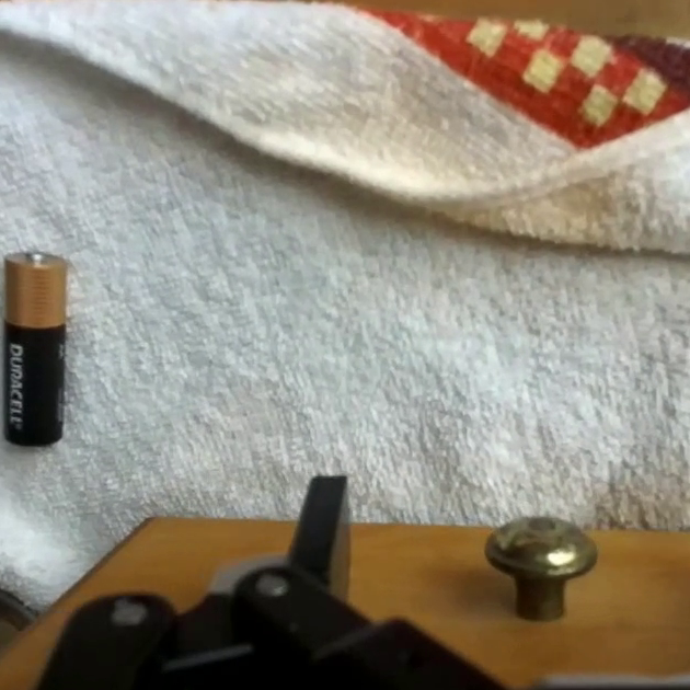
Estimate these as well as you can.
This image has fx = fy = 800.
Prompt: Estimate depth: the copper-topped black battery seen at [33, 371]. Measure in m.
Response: 0.200 m or so.

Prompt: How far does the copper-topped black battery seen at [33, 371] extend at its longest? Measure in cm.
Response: I'd guess 5.0 cm.

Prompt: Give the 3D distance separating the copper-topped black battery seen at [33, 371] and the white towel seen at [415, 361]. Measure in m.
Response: Close to 0.095 m.

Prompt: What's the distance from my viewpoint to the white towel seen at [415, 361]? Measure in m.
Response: Somewhere near 0.190 m.

